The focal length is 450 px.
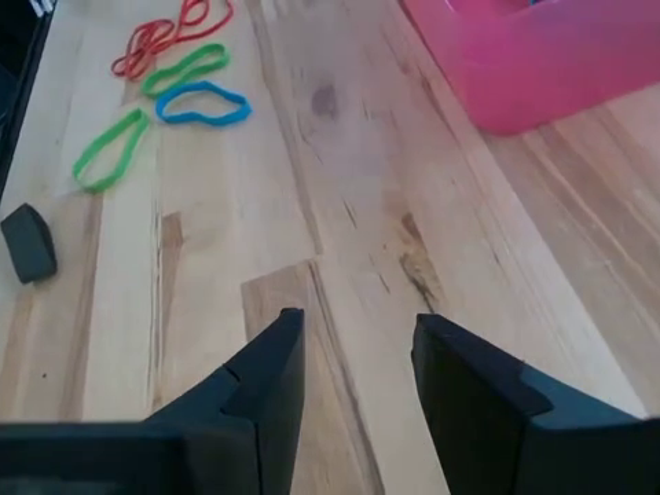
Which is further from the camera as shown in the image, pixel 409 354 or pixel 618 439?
pixel 409 354

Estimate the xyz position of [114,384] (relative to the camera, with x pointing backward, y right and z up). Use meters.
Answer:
(-0.209, -0.102, -0.065)

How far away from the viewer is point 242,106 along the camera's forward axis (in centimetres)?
27.8

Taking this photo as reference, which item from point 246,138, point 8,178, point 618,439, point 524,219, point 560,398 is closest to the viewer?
point 618,439

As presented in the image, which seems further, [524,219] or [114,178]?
[114,178]

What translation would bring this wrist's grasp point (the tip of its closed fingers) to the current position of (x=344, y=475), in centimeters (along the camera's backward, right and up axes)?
(-4.9, -0.3, -6.2)

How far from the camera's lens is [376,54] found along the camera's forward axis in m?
0.273

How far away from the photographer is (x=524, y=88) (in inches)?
7.26

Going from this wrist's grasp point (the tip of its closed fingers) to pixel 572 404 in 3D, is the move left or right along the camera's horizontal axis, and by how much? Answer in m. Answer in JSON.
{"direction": "right", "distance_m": 0.025}

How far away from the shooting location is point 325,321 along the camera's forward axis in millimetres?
192

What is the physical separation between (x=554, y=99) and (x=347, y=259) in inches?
4.47

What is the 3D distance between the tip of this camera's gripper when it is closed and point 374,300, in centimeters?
8.1

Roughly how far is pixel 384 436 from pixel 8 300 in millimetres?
239

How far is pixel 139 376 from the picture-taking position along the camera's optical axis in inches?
8.15

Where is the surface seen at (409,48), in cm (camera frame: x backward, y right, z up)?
(-26.5, 4.7, 11.8)

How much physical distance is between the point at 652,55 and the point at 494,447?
192 millimetres

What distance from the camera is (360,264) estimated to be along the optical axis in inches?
7.88

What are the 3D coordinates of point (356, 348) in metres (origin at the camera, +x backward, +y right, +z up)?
(-0.181, 0.011, -0.041)

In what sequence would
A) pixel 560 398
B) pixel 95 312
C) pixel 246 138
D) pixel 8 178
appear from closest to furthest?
pixel 560 398 < pixel 95 312 < pixel 246 138 < pixel 8 178

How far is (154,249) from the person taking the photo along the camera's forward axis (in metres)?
0.246

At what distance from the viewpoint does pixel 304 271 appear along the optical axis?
0.208 metres

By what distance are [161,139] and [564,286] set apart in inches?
10.02

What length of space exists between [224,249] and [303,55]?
0.488 feet

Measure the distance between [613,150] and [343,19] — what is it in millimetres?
193

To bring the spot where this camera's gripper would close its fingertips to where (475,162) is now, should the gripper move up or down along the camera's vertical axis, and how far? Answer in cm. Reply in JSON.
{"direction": "up", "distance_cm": 5.8}

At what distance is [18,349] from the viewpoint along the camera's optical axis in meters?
0.240

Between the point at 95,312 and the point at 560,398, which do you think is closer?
the point at 560,398
